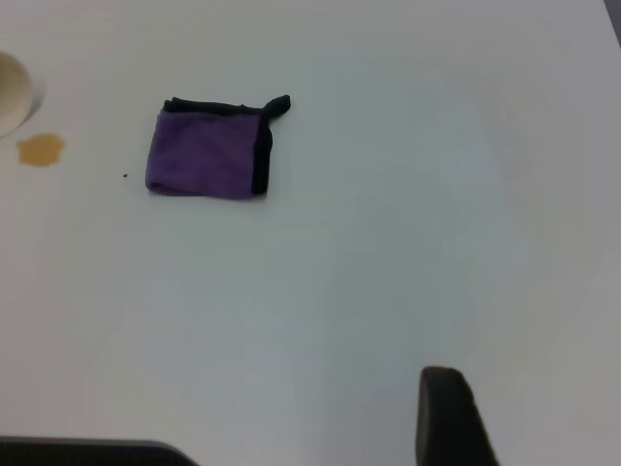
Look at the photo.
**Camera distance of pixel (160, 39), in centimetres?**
~67.9 centimetres

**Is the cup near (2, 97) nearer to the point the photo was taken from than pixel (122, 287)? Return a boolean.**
False

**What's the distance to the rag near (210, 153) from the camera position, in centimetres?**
~58.0 centimetres

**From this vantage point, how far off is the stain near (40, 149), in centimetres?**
~59.6 centimetres

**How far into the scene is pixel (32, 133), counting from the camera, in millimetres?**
~606 millimetres

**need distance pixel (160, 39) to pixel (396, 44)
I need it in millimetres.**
~256 millimetres

